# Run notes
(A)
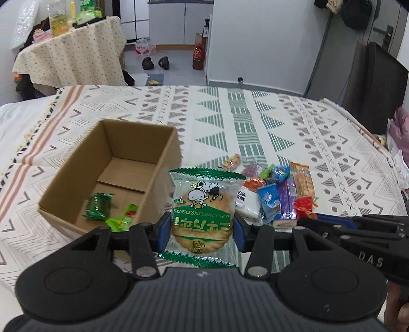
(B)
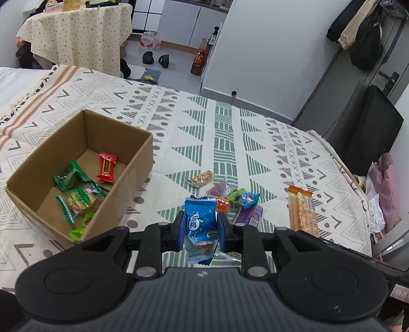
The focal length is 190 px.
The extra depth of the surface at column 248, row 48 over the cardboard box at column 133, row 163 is 1012 mm.
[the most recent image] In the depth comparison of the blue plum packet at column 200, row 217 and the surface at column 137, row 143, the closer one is the blue plum packet at column 200, row 217.
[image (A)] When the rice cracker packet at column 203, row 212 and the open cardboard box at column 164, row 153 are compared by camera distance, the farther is the open cardboard box.
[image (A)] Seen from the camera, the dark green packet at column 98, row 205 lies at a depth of 257 mm.
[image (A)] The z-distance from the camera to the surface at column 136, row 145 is 334 mm.
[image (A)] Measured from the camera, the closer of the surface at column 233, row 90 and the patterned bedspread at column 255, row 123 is the patterned bedspread at column 255, row 123.
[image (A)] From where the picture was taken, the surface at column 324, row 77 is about 1177 mm away.
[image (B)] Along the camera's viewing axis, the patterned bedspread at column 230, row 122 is 556 mm out.
